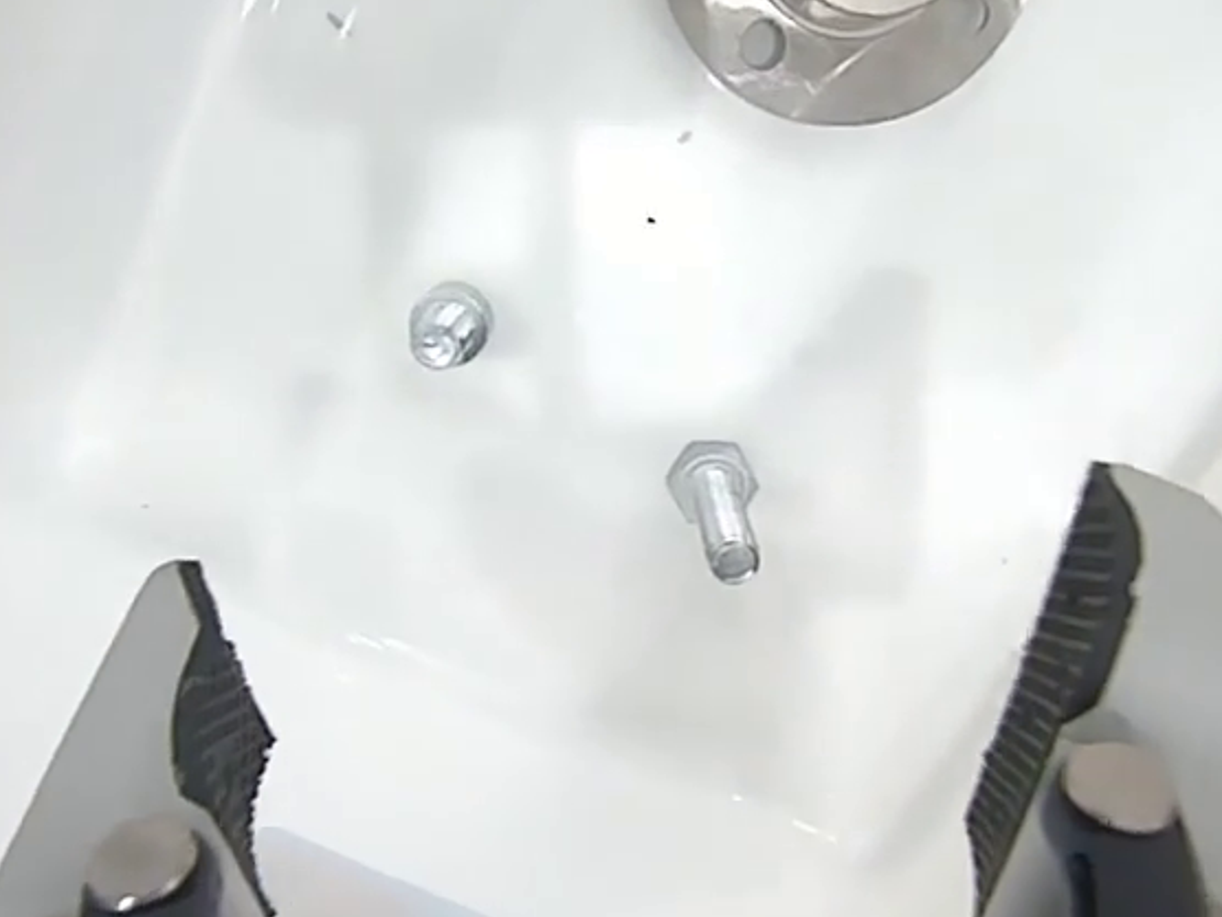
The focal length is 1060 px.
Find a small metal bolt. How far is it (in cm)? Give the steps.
Pixel: (713, 480)
Edge pixels: (691, 443), (758, 569)
Size in pixels = sqrt((758 - 691)**2 + (569 - 443)**2) = 143 px
Actual size ~ 2.4 cm
Depth = focal length * actual size / size in pixels = 1060 * 2.4 / 143 = 17.8 cm
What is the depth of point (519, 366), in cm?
17.6
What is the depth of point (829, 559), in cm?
19.3
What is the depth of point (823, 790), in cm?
21.4
